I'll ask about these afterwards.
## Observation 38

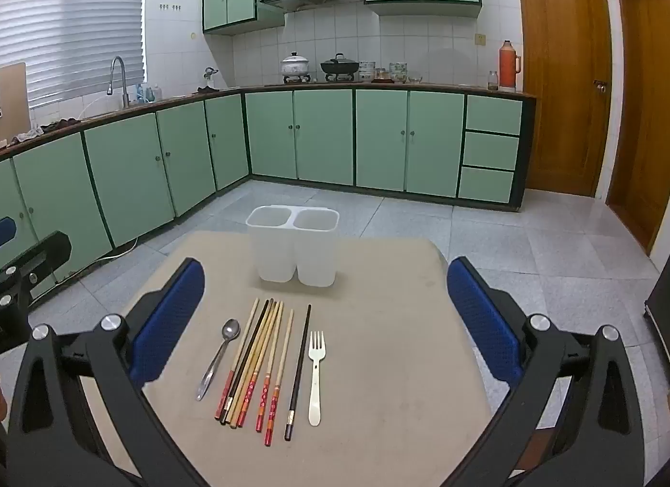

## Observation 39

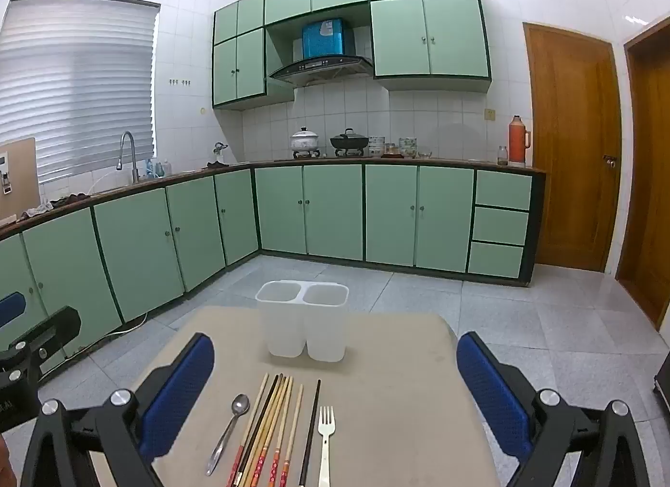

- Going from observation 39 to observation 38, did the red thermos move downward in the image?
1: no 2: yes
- 1
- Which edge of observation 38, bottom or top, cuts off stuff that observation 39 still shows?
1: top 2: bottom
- 1
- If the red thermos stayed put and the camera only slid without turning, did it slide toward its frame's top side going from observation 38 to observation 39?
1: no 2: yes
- 2
